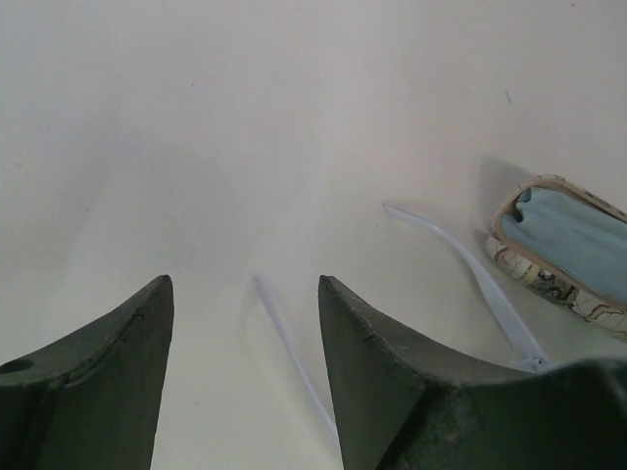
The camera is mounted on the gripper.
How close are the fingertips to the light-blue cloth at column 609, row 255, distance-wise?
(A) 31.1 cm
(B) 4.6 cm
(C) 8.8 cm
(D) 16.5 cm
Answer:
(A)
